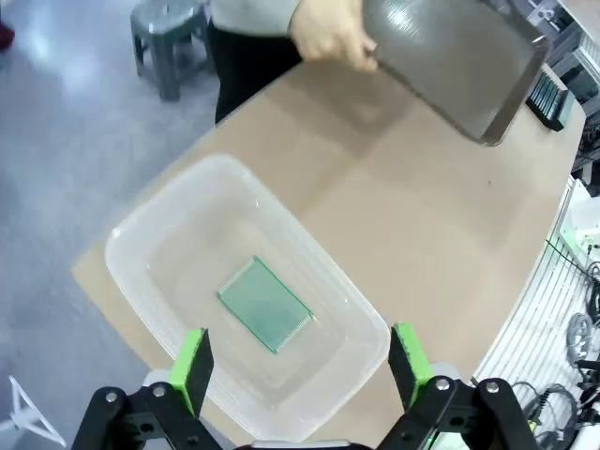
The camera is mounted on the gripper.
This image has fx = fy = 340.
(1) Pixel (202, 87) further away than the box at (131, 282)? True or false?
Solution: True.
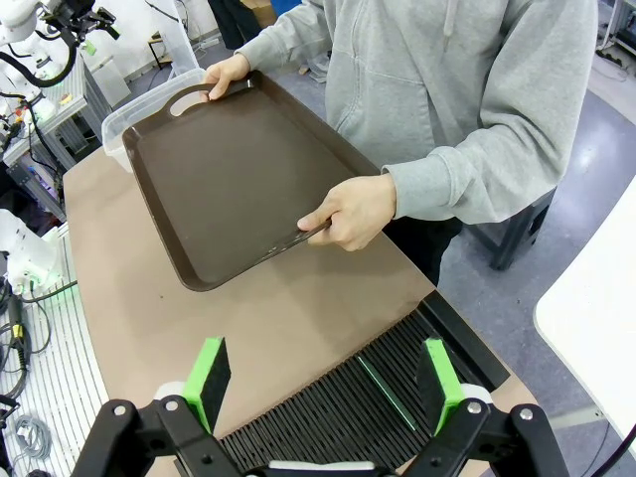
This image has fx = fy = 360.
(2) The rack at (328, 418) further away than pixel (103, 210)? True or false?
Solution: False.
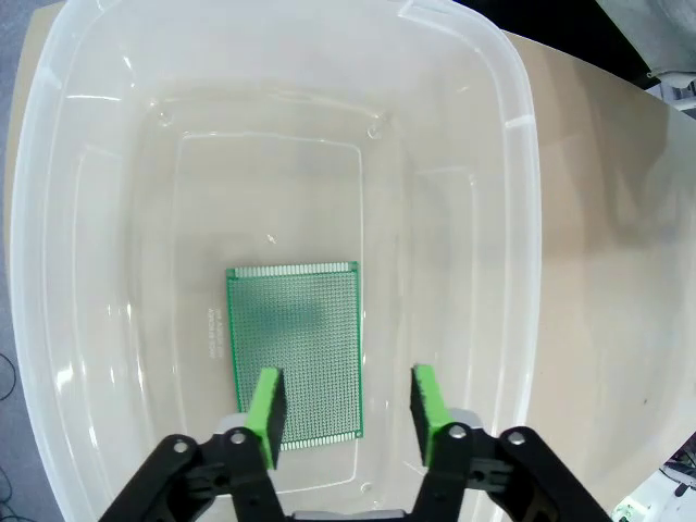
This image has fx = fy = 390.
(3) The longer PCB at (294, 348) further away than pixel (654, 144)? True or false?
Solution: False.
